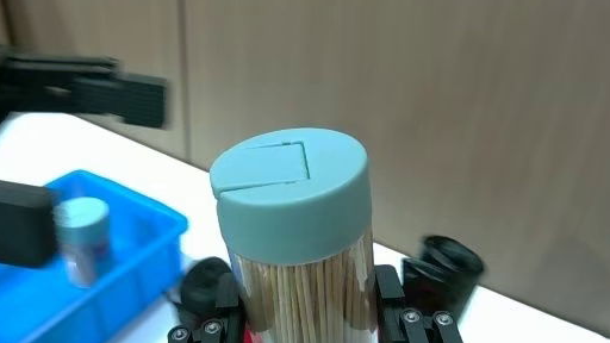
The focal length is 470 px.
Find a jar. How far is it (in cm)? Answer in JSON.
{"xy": [291, 187], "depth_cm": 11.7}
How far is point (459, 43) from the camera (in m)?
0.443
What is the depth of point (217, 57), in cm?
61.0
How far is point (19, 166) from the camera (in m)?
0.680
